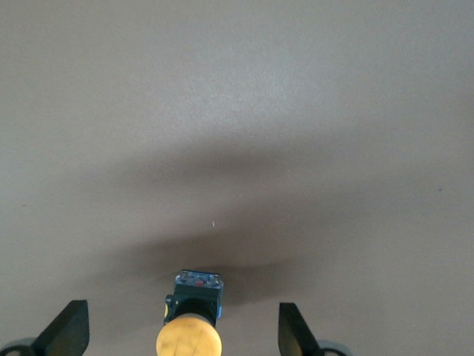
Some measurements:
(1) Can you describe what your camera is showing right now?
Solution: I see a plain greyish surface with soft shadows, and a small dark object with a round yellow end near the bottom, between two black gripper fingers.
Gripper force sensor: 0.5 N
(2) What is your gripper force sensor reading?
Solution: 0.5 N
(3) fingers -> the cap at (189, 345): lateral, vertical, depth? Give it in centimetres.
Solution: 0 cm right; 3 cm down; 2 cm forward.
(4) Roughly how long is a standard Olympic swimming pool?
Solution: 50 metres
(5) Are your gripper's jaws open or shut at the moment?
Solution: My gripper's jaws are open.
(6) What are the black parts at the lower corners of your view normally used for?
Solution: They are normally used for grasping and holding things.
